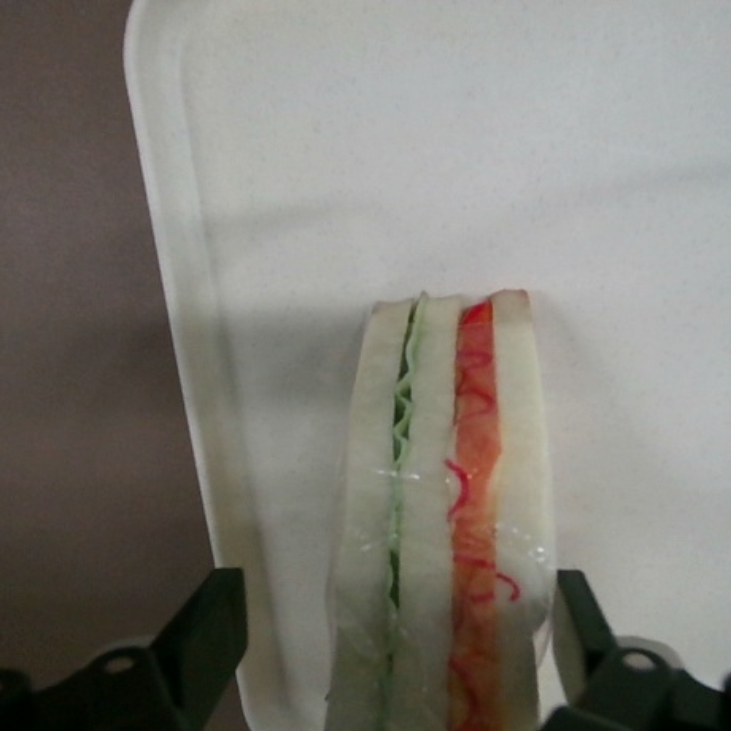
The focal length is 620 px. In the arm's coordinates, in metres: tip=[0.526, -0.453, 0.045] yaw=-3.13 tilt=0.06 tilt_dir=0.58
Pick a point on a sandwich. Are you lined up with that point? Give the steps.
Sandwich: at (442, 555)
Where the gripper would land: (403, 587)
Offset right in the picture ≈ 0.012 m
Offset up in the picture ≈ 0.018 m
Picture right, in the arm's axes = (cos(yaw), sin(yaw)) = (cos(-3.13), sin(-3.13)) = (-1.000, -0.012)
Picture up, in the arm's axes = (-sin(yaw), cos(yaw)) = (0.012, -1.000)
Move = offset right × picture right + offset up × picture up = 0.012 × (-1.000, -0.012) + 0.018 × (0.012, -1.000) = (-0.012, -0.018) m
New position = tip + move = (0.526, -0.453) + (-0.012, -0.018) = (0.514, -0.471) m
Length of the move = √((-0.012)² + (-0.018)²) = 0.022 m
Lined up (within 0.02 m)? 0.022 ≥ 0.02, so no
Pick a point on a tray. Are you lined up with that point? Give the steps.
Tray: at (711, 183)
Where the gripper would land: (403, 587)
Offset right in the picture ≈ 0.088 m
Offset up in the picture ≈ 0.106 m
Picture right, in the arm's axes = (cos(yaw), sin(yaw)) = (cos(-3.13), sin(-3.13)) = (-1.000, -0.012)
Picture up, in the arm's axes = (-sin(yaw), cos(yaw)) = (0.012, -1.000)
Move = offset right × picture right + offset up × picture up = 0.088 × (-1.000, -0.012) + 0.106 × (0.012, -1.000) = (-0.087, -0.107) m
New position = tip + move = (0.526, -0.453) + (-0.087, -0.107) = (0.439, -0.560) m
Length of the move = √((-0.087)² + (-0.107)²) = 0.138 m
Lined up (within 0.02 m)? 0.138 ≥ 0.02, so no
